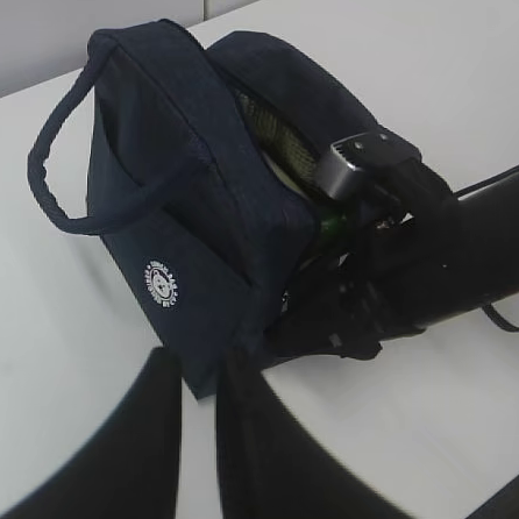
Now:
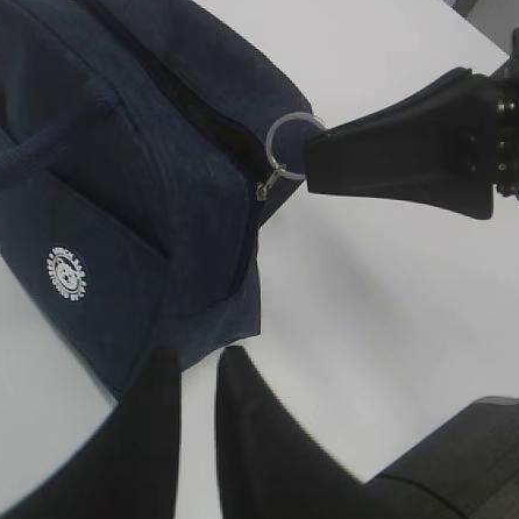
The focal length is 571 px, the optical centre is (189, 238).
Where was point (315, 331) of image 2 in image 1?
[432, 327]
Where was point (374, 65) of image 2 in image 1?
[464, 44]
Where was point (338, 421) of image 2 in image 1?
[467, 417]
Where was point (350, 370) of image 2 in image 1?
[475, 364]
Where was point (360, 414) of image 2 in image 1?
[490, 409]
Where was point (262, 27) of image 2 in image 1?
[340, 29]
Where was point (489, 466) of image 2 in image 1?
out of view
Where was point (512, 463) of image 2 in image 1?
out of view
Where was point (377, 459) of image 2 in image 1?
[514, 452]
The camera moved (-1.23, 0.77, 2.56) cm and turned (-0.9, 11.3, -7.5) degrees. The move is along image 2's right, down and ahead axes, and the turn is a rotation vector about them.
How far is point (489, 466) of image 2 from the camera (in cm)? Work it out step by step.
In image 1: out of view, so can't triangulate
Depth by eye ≈ 116.8 cm
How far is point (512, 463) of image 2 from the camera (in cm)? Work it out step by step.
In image 1: out of view, so can't triangulate
Depth by eye ≈ 118.5 cm
